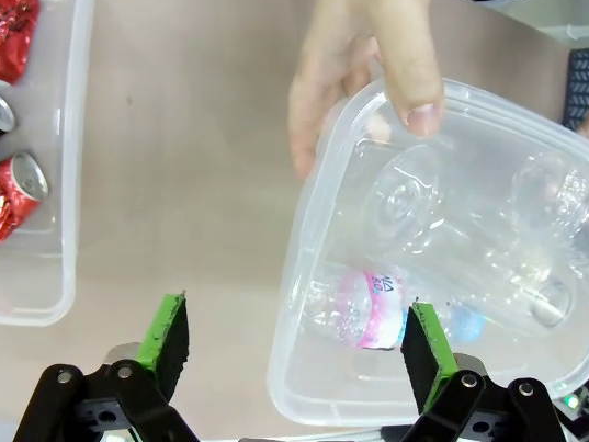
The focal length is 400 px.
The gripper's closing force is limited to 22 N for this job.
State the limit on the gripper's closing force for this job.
The closing force is limited to 22 N.
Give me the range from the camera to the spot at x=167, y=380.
0.106m
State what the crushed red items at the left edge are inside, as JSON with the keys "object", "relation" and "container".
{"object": "red cans", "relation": "in", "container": "clear plastic tub"}
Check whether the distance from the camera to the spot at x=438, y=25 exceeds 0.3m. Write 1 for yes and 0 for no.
1
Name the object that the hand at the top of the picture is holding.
It is a clear plastic tub.
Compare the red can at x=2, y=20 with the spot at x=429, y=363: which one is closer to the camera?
the spot at x=429, y=363
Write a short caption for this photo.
Sorting recyclables with a gripper
